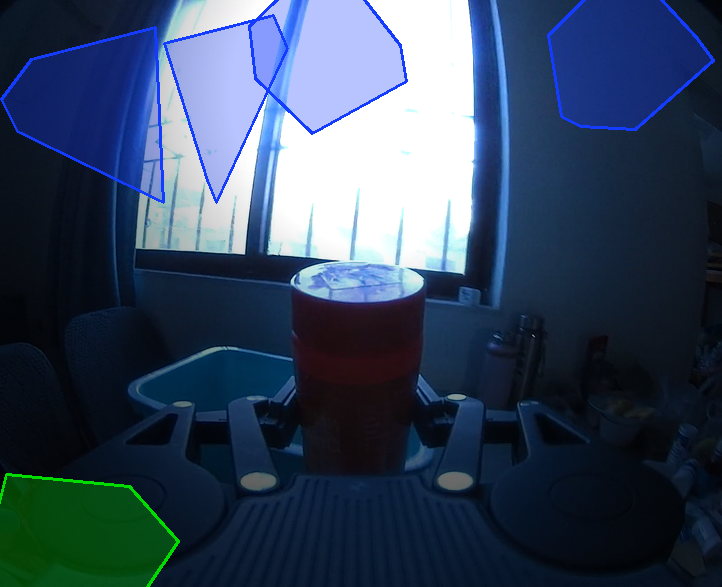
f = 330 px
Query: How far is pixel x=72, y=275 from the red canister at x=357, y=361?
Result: 115.8 cm
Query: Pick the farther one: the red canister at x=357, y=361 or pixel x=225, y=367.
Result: Pixel x=225, y=367
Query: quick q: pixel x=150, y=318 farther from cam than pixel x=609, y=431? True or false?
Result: True
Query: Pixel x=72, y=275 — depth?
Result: 79.4 cm
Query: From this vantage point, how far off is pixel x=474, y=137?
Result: 89.8 cm
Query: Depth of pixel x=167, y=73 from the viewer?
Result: 101.0 cm
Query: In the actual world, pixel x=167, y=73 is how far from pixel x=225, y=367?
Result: 134.6 cm
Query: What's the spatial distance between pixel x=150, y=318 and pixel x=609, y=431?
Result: 133.7 cm
